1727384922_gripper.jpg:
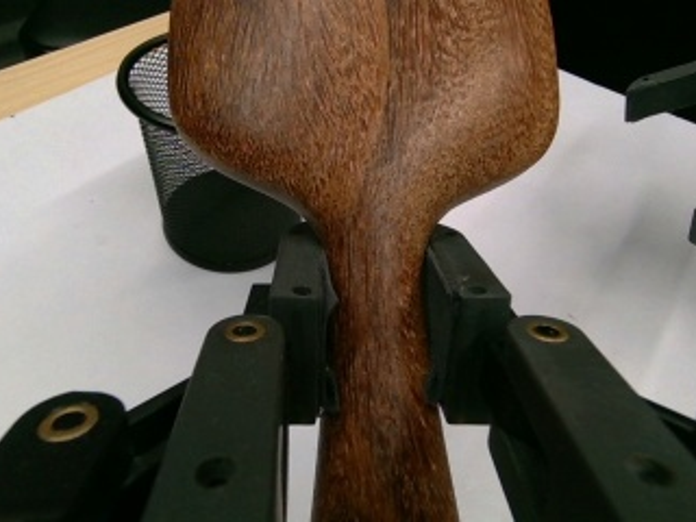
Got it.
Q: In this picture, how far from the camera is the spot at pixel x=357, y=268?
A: Approximately 3.4 inches.
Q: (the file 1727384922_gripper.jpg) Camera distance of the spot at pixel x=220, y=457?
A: The camera is 2.0 inches from the spot at pixel x=220, y=457.
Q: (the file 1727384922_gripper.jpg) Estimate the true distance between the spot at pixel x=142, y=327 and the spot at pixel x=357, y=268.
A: Looks like 7.4 inches.
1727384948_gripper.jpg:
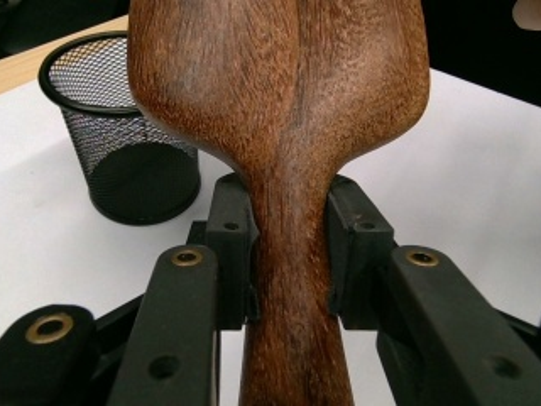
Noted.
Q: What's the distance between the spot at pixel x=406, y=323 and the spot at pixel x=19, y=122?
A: My estimate is 14.1 inches.
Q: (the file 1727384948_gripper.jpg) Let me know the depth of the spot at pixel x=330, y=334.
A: 3.2 inches, roughly.
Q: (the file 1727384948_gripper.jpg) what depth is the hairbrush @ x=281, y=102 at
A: I'd say 3.3 inches.
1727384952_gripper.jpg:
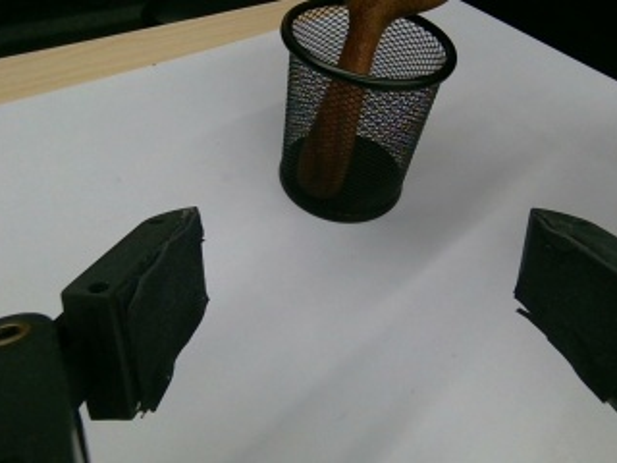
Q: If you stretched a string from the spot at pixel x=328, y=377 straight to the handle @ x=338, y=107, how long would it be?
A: They're about 5.1 inches apart.
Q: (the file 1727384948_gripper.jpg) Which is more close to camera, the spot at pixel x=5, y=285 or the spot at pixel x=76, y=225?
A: The spot at pixel x=5, y=285, by the look of it.
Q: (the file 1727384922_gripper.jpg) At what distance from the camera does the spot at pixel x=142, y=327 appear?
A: The depth is 9.4 inches.
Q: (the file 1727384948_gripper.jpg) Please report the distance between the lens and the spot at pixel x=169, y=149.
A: Approximately 8.7 inches.
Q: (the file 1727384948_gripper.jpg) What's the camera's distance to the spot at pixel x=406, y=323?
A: I'd estimate 2.6 inches.
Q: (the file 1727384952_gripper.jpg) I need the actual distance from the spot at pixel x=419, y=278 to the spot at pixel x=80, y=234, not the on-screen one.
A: I get 7.5 inches.
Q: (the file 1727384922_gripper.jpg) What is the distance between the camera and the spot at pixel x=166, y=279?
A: Depth: 10.2 inches.
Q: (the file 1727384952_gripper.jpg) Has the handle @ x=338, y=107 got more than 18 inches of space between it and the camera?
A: no
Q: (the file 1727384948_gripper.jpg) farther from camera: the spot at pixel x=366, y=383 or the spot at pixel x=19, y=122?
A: The spot at pixel x=19, y=122, by depth.
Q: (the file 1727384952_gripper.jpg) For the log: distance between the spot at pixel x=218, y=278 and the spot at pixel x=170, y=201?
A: 2.5 inches
